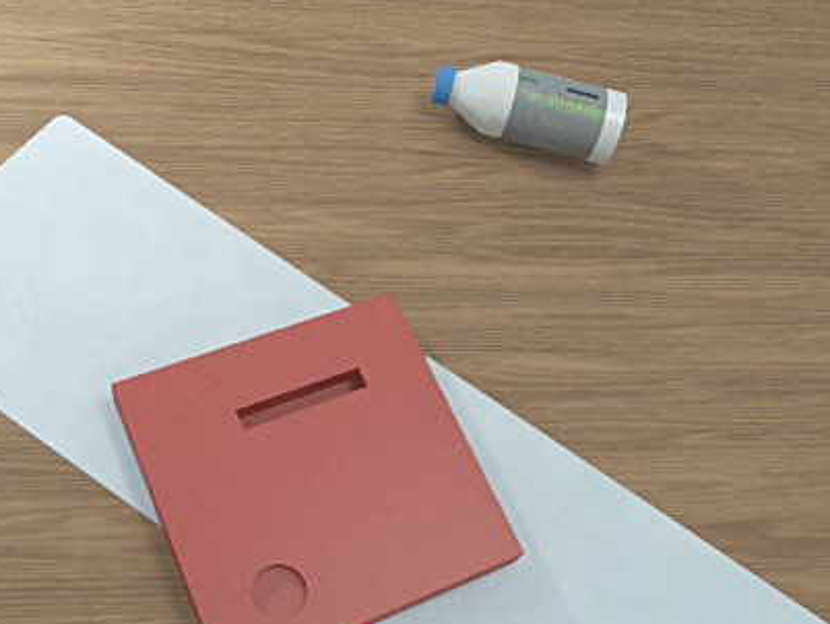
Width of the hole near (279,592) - 34 millimeters
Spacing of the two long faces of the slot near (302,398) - 15 millimeters
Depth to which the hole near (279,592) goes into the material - 6 millimeters
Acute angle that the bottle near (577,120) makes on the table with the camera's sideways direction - 9°
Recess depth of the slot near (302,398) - 19 millimeters
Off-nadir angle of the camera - 31°
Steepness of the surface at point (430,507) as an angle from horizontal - 0°
